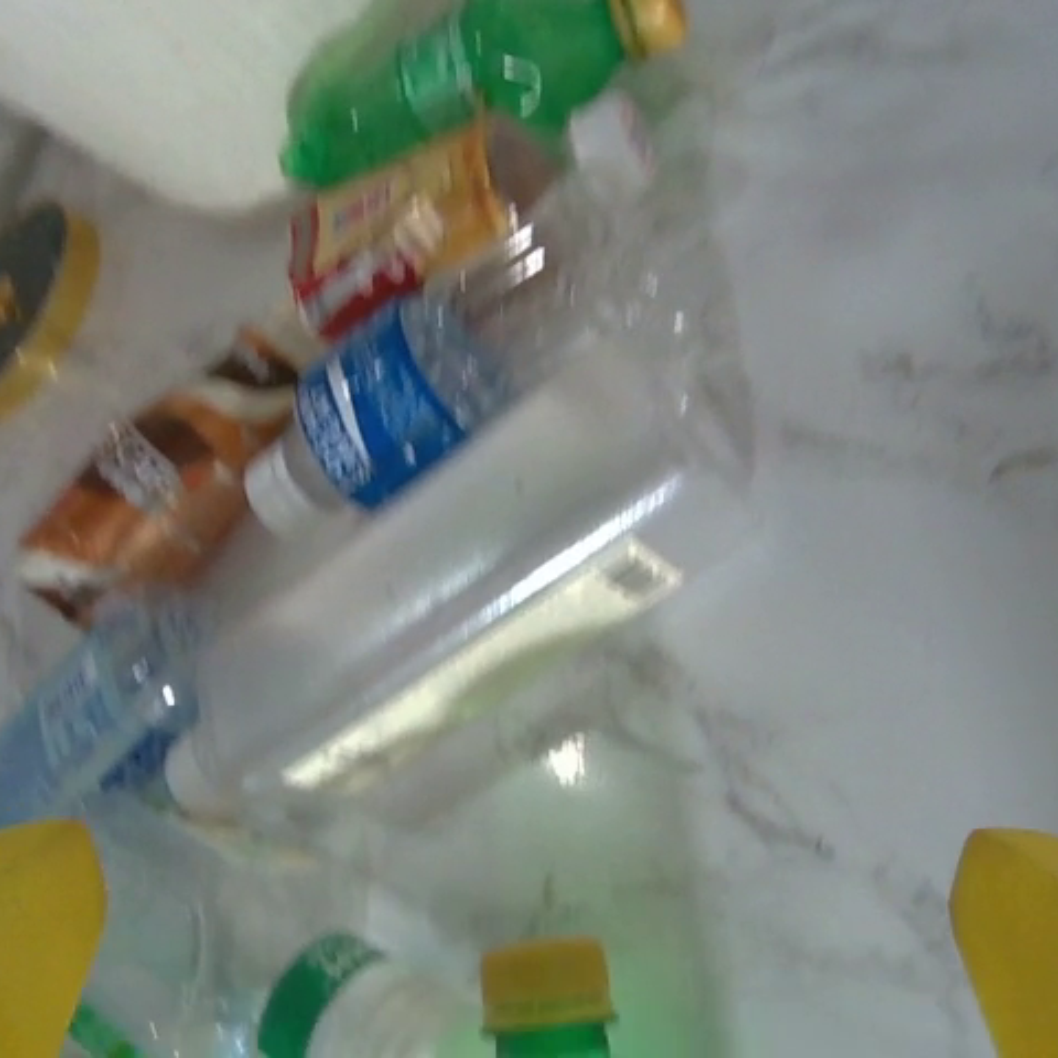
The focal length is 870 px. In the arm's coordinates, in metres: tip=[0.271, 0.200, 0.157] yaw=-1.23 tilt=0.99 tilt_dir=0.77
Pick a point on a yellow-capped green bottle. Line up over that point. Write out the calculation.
Yellow-capped green bottle: at (545, 992)
Going straight down, the gripper lands at: (857, 907)
Error right in the image ~ -0.062 m
Error up in the image ~ -0.018 m
Image right, in the arm's axes = (cos(yaw), sin(yaw)) = (cos(-1.23), sin(-1.23)) = (0.334, -0.942)
Image up, in the arm's axes = (-sin(yaw), cos(yaw)) = (0.942, 0.334)
Move = error right * image right + error up * image up = -0.062 * (0.334, -0.942) + (-0.018) * (0.942, 0.334) = (-0.038, 0.052) m
New position = tip + move = (0.271, 0.200) + (-0.038, 0.052) = (0.233, 0.252) m
Distance to move = sqrt((-0.038)**2 + 0.052**2) = 0.064 m
Lined up before moving (within 0.02 m)? 0.064 >= 0.02, so no
